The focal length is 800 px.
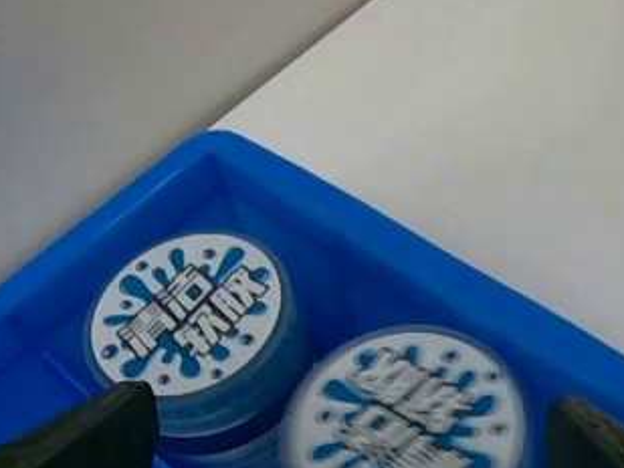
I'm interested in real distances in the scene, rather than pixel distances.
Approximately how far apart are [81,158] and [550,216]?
0.688ft

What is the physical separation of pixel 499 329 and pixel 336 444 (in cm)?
5.2

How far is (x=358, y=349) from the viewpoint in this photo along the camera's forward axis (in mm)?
215

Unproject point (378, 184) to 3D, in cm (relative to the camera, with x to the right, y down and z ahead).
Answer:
(3.0, -2.2, 36.1)

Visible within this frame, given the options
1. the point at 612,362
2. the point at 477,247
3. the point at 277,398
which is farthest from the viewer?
the point at 477,247

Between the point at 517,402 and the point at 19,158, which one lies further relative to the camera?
the point at 19,158

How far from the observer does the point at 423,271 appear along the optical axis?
21.9 centimetres

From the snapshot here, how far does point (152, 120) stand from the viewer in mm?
394

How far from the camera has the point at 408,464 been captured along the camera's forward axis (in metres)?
0.19

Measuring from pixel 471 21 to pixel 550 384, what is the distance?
27.7cm

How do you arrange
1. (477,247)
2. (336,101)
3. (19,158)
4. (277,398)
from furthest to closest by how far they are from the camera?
(336,101)
(19,158)
(477,247)
(277,398)

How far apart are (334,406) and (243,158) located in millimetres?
94

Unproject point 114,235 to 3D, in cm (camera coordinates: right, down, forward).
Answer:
(-6.2, 0.1, 25.7)

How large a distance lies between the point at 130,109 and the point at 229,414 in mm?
200

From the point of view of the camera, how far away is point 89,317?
0.801ft

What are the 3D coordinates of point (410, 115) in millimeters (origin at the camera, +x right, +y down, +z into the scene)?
(48, -56, 388)

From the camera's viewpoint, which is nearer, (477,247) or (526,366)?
(526,366)

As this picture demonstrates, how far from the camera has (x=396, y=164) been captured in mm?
368

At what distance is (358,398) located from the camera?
0.20 m

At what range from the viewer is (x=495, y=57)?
40.4 centimetres

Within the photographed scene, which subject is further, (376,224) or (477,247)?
(477,247)

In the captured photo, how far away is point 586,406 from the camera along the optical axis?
0.13 metres

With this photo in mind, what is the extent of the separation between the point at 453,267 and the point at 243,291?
0.206 feet
